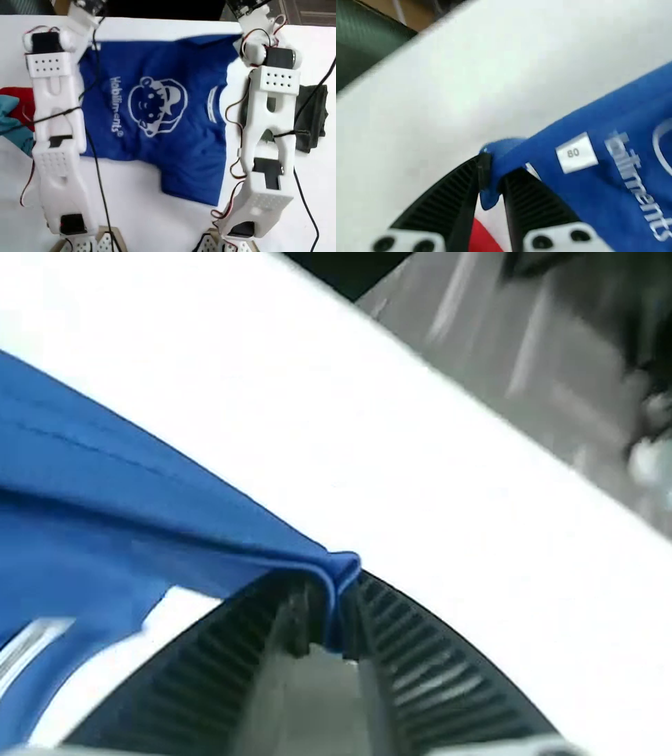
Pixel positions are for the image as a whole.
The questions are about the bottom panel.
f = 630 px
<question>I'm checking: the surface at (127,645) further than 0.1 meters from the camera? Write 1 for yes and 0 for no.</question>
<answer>1</answer>
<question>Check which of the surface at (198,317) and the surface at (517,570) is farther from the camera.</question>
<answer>surface at (517,570)</answer>
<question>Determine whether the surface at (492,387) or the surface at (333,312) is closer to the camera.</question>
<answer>surface at (333,312)</answer>
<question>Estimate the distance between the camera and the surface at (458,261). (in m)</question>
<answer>1.576</answer>
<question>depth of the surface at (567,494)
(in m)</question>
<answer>0.413</answer>
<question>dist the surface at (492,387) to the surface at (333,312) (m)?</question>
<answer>1.257</answer>
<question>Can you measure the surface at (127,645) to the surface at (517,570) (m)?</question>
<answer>0.229</answer>
